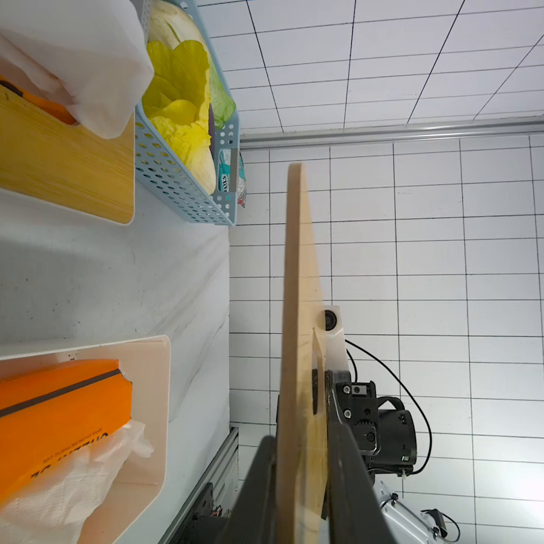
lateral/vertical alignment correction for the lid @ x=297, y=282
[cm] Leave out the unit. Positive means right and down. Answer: [+0.3, -4.4]
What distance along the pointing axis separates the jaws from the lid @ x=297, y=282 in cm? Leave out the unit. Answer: 1.9
